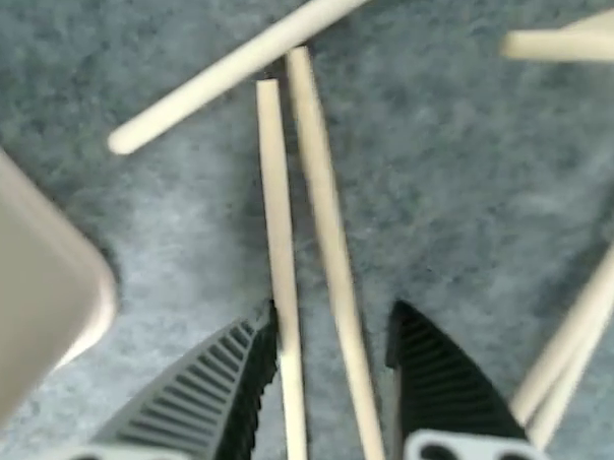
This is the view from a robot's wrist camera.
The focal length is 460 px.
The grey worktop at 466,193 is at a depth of 11.2 cm.
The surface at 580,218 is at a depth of 11.4 cm.
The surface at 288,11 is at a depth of 10.0 cm.
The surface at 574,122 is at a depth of 10.7 cm.
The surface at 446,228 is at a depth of 11.5 cm.
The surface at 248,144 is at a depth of 10.9 cm.
